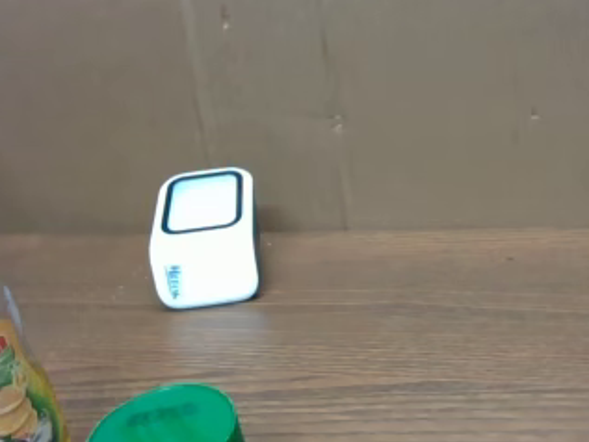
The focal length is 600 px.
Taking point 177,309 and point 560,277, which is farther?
point 177,309

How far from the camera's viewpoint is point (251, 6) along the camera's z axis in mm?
599

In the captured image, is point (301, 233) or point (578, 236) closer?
point (578, 236)

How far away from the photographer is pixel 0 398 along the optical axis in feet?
1.095

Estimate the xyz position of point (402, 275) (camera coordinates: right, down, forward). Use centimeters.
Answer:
(9.9, 5.0, 54.3)

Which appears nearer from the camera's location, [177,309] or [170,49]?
[177,309]

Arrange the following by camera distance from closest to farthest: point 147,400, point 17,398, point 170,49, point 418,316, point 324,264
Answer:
1. point 147,400
2. point 17,398
3. point 418,316
4. point 324,264
5. point 170,49

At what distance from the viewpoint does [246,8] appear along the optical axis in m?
0.601

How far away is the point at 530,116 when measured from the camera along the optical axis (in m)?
0.555

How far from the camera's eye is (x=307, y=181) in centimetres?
65.1

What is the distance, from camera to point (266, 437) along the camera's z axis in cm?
37.2

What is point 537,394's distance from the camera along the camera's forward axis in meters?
0.364

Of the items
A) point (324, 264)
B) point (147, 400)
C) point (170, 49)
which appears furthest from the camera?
point (170, 49)

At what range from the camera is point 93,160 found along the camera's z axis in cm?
72.8

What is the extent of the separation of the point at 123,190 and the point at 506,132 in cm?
43.6

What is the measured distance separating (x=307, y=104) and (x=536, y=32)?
0.228m

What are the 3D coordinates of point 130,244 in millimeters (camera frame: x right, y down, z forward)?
(-184, 28, 712)

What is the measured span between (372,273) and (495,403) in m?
0.207

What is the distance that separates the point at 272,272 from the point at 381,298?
4.92 inches

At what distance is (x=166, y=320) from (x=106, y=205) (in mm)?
264

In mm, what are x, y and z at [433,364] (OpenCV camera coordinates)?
(98, 101, 411)

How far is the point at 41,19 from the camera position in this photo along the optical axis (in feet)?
2.227

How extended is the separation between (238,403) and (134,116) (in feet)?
1.279
